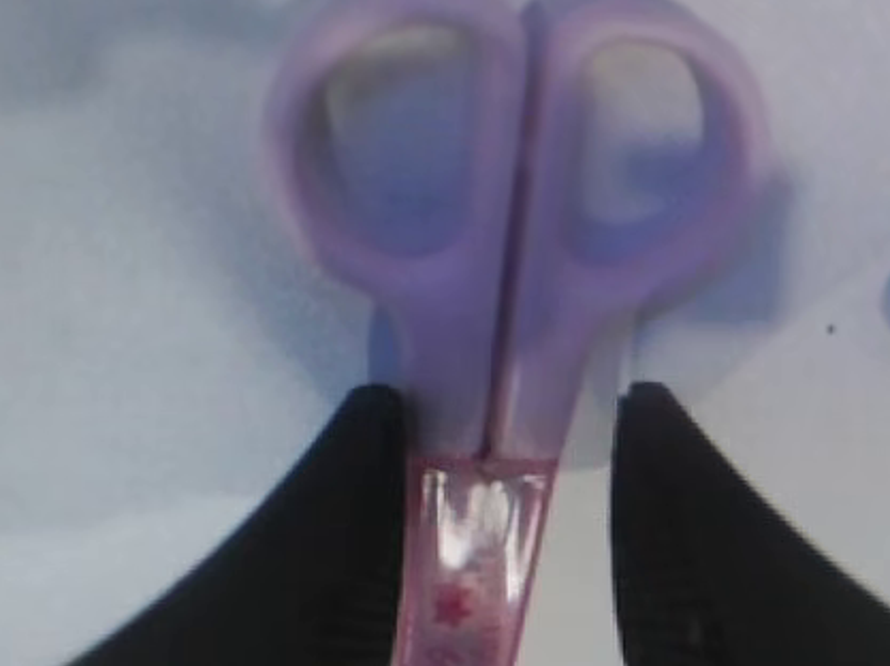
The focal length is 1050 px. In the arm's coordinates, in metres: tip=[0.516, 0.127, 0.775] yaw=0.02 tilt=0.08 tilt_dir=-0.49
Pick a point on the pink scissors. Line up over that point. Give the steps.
Pink scissors: pixel (502, 282)
Where the gripper would land: (510, 457)
Error right in the picture ≈ -0.002 m
Error up in the picture ≈ 0.024 m
Picture right, in the arm's axes = (cos(yaw), sin(yaw)) = (cos(0.02), sin(0.02)) = (1.000, 0.020)
Picture up, in the arm's axes = (-sin(yaw), cos(yaw)) = (-0.020, 1.000)
Move = error right · picture right + error up · picture up = -0.002 · (1.000, 0.020) + 0.024 · (-0.020, 1.000) = (-0.002, 0.024) m
Goal = tip + move = (0.516, 0.127) + (-0.002, 0.024) = (0.514, 0.151) m
Length of the move = √((-0.002)² + 0.024²) = 0.024 m
Lined up before moving (within 0.02 m)? 0.024 ≥ 0.02, so no
